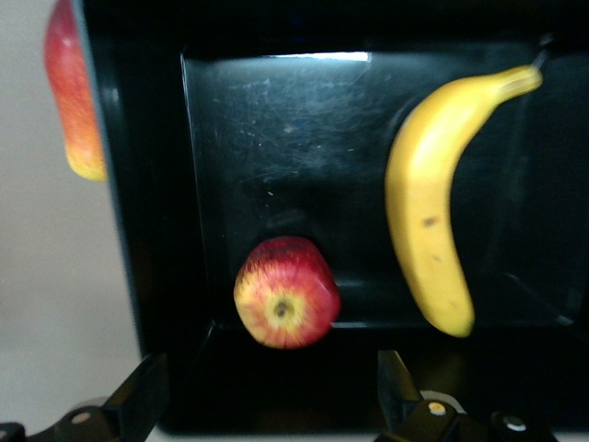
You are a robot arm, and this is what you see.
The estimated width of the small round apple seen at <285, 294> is 6.4 cm.
